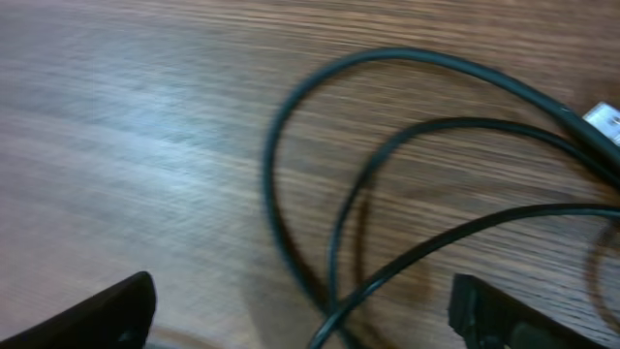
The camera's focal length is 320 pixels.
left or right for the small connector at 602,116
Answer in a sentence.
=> To bring the tool in line with the small connector at 602,116, nudge it right.
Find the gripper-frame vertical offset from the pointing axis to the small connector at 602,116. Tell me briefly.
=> It's 1.8 inches up in the gripper's frame.
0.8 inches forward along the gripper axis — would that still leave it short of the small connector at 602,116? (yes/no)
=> yes
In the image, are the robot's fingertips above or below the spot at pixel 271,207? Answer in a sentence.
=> The robot's fingertips appear below the spot at pixel 271,207 in the image.
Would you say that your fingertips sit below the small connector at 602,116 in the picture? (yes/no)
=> Yes.
